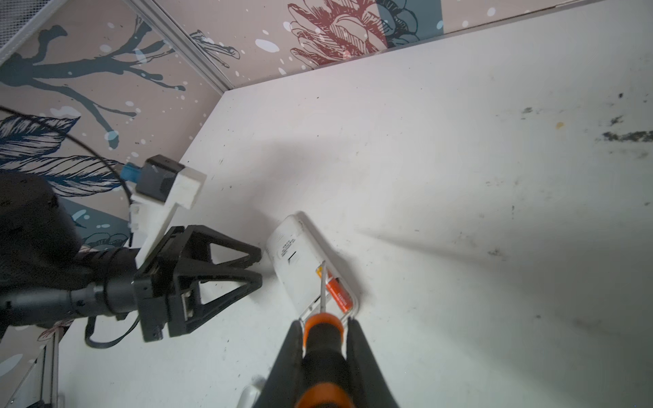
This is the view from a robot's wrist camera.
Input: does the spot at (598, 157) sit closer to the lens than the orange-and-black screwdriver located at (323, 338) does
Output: No
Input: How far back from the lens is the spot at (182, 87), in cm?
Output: Somewhere near 65.6 cm.
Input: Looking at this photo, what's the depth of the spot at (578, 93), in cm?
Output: It's about 18.4 cm away.
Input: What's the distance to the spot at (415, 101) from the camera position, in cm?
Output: Estimated at 27.2 cm.
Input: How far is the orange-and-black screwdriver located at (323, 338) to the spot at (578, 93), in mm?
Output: It comes to 261 mm.
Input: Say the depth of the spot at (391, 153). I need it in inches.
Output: Its depth is about 10.1 in.
